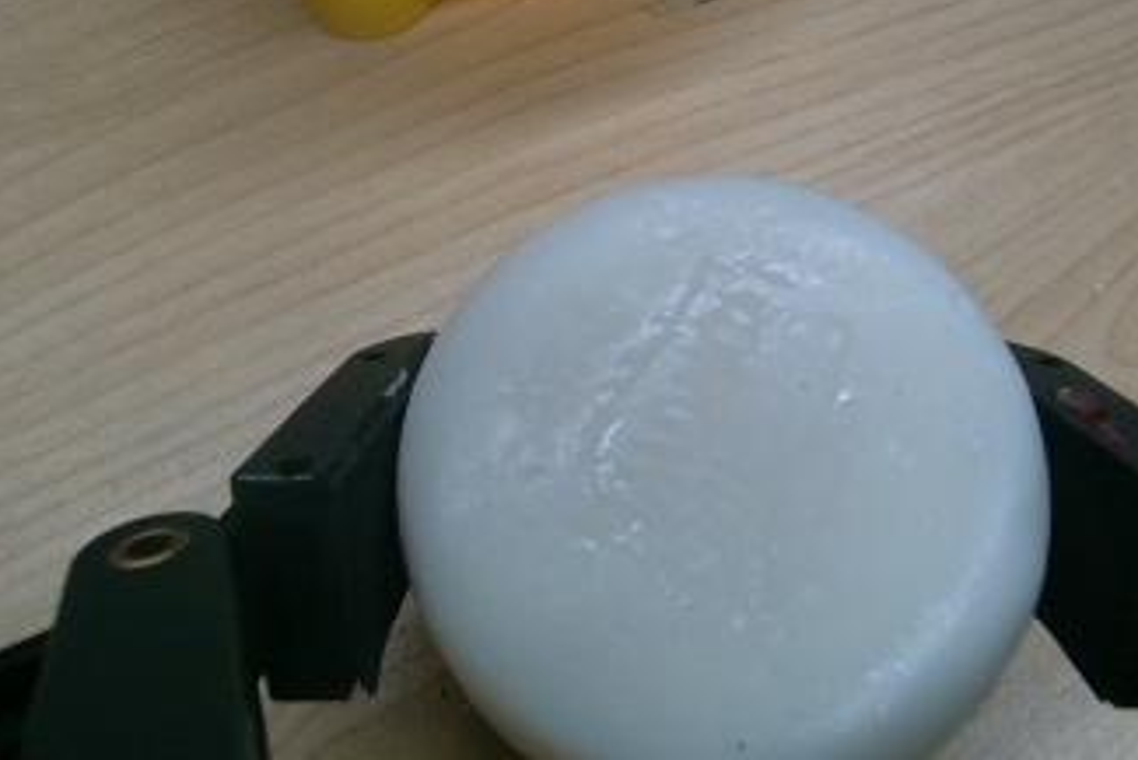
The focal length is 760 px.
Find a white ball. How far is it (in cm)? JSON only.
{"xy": [723, 464], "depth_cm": 7.0}
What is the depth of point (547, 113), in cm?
15.0
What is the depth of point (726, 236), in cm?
7.8
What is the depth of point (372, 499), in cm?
7.4
